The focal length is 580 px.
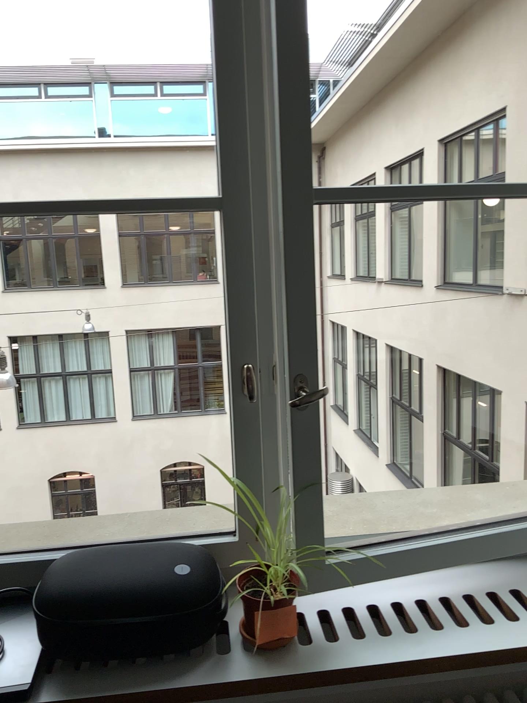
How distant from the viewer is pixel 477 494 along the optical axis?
164 centimetres

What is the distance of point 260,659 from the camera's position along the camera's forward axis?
102 cm

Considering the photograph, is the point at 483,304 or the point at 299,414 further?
the point at 483,304

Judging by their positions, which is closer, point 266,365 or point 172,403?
point 266,365

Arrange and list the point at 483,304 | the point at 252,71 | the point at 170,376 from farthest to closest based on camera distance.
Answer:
the point at 170,376
the point at 483,304
the point at 252,71

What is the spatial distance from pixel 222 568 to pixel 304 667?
29cm

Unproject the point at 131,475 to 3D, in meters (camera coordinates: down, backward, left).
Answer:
(0.58, -2.59, 0.58)

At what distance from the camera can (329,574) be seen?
3.77 ft

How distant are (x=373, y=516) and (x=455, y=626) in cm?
42

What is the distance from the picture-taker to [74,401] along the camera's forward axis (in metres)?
3.65

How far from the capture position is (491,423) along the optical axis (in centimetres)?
212

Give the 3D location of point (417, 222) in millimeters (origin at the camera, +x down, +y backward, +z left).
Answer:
(-639, -3072, -816)

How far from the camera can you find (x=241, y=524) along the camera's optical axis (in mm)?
1190

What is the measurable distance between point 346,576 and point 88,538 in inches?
22.0

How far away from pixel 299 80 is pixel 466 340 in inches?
58.9

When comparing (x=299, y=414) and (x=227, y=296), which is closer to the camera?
(x=299, y=414)

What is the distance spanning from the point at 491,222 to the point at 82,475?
1.88m

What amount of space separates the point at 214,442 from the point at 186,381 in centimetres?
31

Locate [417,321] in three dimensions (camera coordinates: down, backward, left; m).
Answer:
(-0.12, -3.04, -0.81)

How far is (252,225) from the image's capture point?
3.79 ft

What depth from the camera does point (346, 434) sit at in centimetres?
265

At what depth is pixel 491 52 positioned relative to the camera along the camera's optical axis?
214 centimetres

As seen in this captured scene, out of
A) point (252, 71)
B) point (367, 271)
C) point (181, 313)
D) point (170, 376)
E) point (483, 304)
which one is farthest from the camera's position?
point (367, 271)
